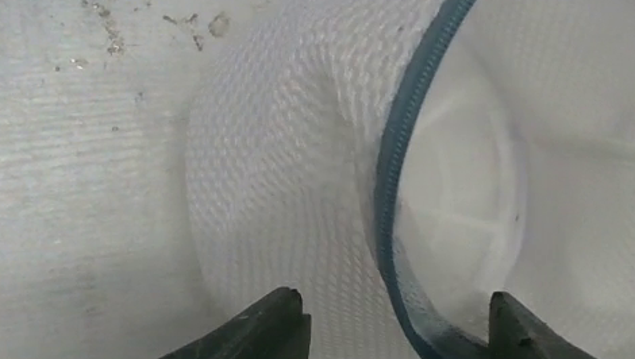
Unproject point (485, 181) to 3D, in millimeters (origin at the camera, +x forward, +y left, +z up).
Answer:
(259, -76, -1)

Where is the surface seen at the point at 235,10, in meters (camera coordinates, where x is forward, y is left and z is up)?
(0.246, 0.031, 0.066)

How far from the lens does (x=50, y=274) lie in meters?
0.22

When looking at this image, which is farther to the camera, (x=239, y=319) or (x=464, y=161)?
(x=464, y=161)

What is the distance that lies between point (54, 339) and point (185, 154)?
80 mm

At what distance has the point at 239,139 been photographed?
0.18m

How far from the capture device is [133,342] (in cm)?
22.5

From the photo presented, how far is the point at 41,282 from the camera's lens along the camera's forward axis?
21.6 centimetres

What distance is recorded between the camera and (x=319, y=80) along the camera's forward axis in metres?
0.15

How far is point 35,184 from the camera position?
21.9 cm

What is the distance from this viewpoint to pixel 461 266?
10.19 inches

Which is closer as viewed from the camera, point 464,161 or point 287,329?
point 287,329

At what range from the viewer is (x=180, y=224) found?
0.766ft

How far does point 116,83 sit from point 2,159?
4.6 cm

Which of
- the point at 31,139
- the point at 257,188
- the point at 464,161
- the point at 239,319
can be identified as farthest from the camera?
the point at 464,161

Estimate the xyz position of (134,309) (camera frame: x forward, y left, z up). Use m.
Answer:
(0.226, 0.067, -0.049)

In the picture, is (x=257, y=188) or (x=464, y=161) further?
(x=464, y=161)

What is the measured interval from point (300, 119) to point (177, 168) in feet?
0.30

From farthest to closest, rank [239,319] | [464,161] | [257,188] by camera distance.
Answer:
[464,161]
[257,188]
[239,319]

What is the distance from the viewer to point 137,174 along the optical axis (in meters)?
0.23

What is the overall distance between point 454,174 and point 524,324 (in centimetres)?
15.4

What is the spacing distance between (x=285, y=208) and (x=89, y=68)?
0.330 feet

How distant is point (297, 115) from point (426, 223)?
0.12m
